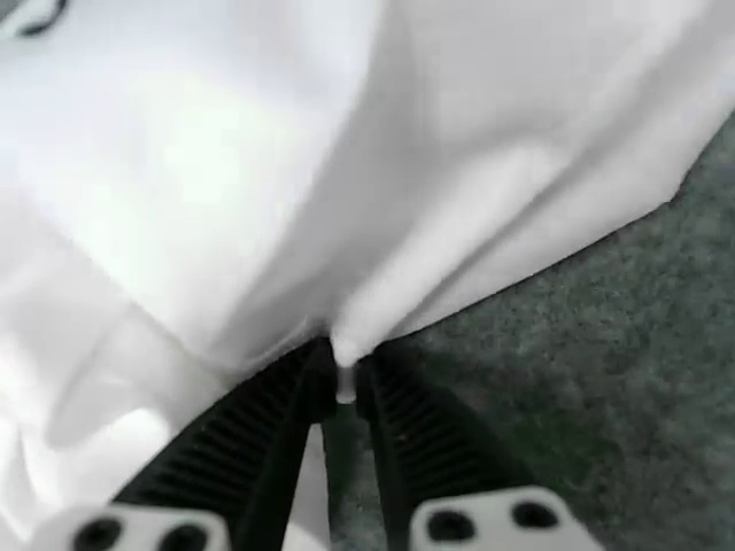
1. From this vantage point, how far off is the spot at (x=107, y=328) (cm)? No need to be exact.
12
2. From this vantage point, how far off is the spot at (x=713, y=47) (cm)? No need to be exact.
11
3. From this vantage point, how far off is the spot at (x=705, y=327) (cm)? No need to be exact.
12
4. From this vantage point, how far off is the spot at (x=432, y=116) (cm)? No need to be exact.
12
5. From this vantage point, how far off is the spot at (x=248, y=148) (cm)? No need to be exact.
12
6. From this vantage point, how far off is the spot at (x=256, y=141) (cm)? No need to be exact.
12
